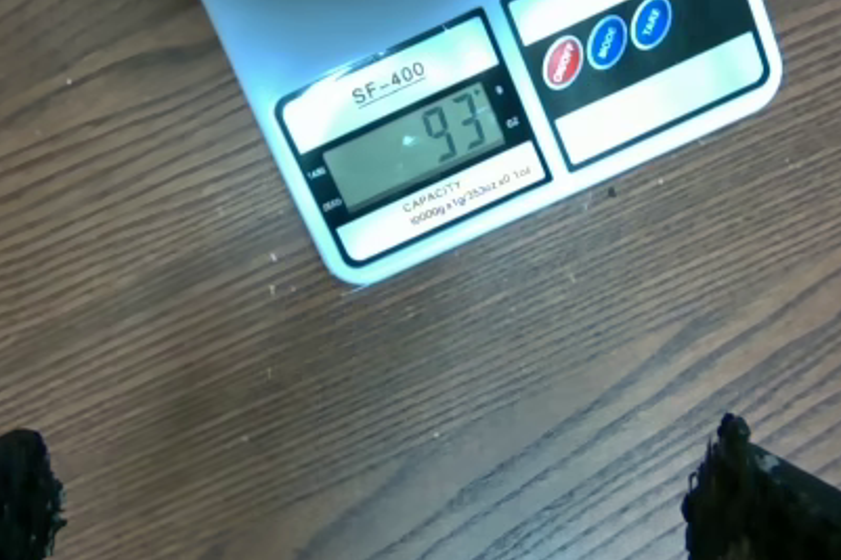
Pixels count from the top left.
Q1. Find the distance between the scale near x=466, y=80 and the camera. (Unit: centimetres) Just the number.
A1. 20.2

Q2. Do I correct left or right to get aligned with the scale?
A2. right

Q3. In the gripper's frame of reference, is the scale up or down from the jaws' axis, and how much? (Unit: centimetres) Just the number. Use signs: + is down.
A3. -2.3

